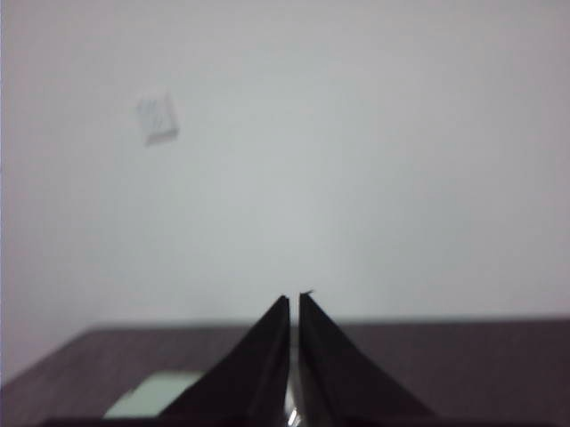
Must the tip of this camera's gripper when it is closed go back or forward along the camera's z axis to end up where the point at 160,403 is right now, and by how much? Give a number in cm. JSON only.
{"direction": "forward", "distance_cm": 42.2}

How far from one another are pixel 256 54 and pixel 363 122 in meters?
0.24

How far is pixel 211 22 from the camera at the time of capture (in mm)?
770

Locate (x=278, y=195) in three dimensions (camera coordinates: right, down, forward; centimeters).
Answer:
(-2.8, -3.5, 82.5)

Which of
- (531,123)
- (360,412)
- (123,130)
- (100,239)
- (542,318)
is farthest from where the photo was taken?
(100,239)

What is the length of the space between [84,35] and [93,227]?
16.49 inches

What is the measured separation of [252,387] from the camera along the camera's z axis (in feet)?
0.24

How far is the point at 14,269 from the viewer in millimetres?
1043

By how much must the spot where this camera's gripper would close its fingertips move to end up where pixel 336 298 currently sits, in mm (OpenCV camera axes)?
(94, 157, 742)

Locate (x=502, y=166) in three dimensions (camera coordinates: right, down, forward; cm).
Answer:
(36.3, -7.8, 69.5)

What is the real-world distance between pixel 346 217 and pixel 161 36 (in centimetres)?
51.3

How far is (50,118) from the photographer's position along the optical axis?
0.90 metres

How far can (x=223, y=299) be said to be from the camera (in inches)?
36.20

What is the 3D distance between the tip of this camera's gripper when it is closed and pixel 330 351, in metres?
0.04

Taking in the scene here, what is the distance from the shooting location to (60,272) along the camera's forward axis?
1004mm

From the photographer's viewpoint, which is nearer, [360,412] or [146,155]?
[360,412]

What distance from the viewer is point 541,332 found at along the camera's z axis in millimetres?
694

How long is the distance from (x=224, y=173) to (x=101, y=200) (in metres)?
0.31

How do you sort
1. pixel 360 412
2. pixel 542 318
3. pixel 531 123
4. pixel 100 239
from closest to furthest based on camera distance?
1. pixel 360 412
2. pixel 531 123
3. pixel 542 318
4. pixel 100 239

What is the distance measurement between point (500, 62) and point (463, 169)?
0.595 ft

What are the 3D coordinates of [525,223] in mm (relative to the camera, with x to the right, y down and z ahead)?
(407, 20, 706)

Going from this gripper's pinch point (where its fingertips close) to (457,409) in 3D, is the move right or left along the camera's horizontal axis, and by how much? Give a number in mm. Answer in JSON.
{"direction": "right", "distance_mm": 231}

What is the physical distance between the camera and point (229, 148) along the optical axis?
0.82 m

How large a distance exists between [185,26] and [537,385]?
0.85 metres

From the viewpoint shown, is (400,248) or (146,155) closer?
(400,248)

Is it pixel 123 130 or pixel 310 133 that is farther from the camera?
pixel 123 130

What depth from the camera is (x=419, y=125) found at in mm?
716
